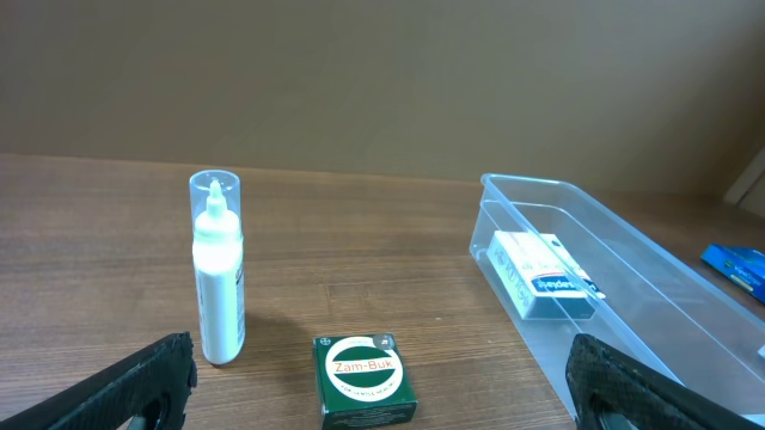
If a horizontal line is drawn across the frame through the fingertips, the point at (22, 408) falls below it.
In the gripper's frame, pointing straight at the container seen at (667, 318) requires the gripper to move down.
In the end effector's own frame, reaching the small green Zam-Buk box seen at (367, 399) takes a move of 0.4 inches to the left, 5.9 inches down and 4.2 inches forward.
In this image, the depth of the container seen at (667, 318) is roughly 13.8 inches.
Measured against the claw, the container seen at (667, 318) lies right.
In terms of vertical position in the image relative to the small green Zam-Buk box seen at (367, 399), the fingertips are further up.
